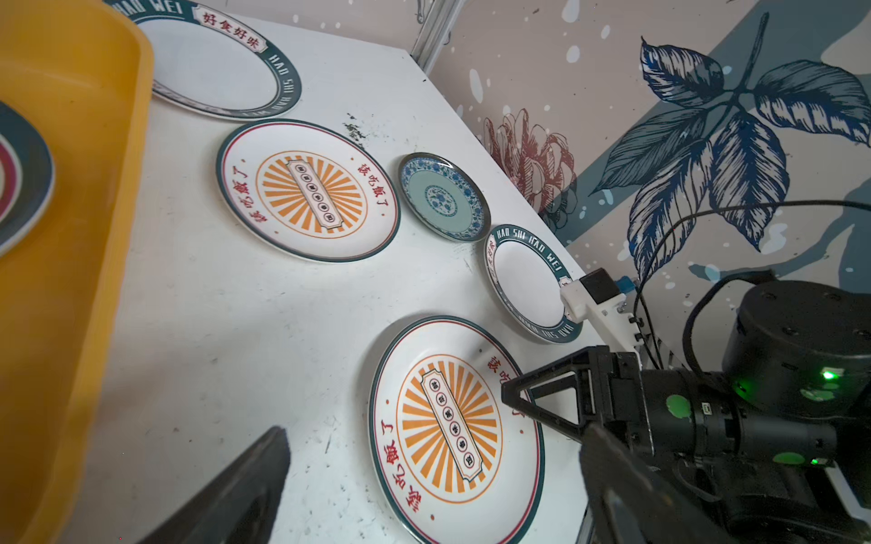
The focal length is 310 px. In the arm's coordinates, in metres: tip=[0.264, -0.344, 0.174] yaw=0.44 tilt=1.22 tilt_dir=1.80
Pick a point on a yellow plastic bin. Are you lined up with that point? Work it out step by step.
Yellow plastic bin: at (77, 57)
Going straight down, the gripper lands at: (309, 495)
Error right in the picture ≈ -0.246 m
Error up in the picture ≈ 0.248 m
Picture right, in the arm's axes = (cos(yaw), sin(yaw)) = (cos(0.44), sin(0.44)) = (0.905, 0.426)
Picture up, in the arm's axes = (-sin(yaw), cos(yaw)) = (-0.426, 0.905)
Move = error right × picture right + error up × picture up = -0.246 × (0.905, 0.426) + 0.248 × (-0.426, 0.905) = (-0.328, 0.120) m
New position = tip + move = (0.264, -0.344) + (-0.328, 0.120) = (-0.064, -0.224) m
Length of the move = √((-0.328)² + 0.120²) = 0.349 m
Lined up (within 0.02 m)? 0.349 ≥ 0.02, so no
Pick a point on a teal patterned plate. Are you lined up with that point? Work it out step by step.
Teal patterned plate: at (446, 199)
Going straight down, the gripper lands at: (309, 495)
Error right in the picture ≈ 0.111 m
Error up in the picture ≈ 0.336 m
Picture right, in the arm's axes = (cos(yaw), sin(yaw)) = (cos(0.44), sin(0.44)) = (0.905, 0.426)
Picture up, in the arm's axes = (-sin(yaw), cos(yaw)) = (-0.426, 0.905)
Move = error right × picture right + error up × picture up = 0.111 × (0.905, 0.426) + 0.336 × (-0.426, 0.905) = (-0.043, 0.351) m
New position = tip + move = (0.264, -0.344) + (-0.043, 0.351) = (0.221, 0.007) m
Length of the move = √((-0.043)² + 0.351²) = 0.354 m
Lined up (within 0.02 m)? 0.354 ≥ 0.02, so no
